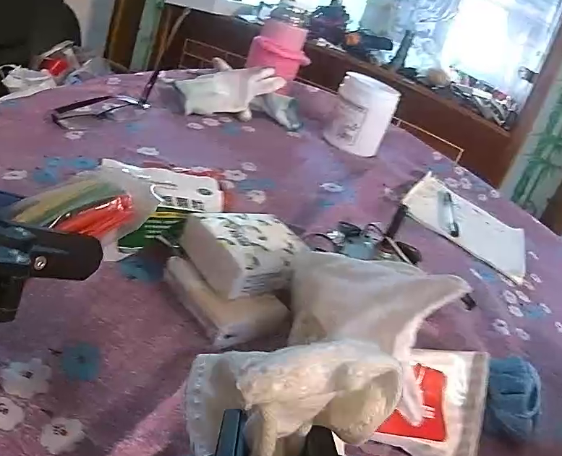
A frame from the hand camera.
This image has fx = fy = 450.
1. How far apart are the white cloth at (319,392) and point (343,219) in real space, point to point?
Looks like 314 millimetres.
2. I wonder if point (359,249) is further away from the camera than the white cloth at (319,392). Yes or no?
Yes.
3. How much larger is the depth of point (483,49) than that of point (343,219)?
813 millimetres more distance.
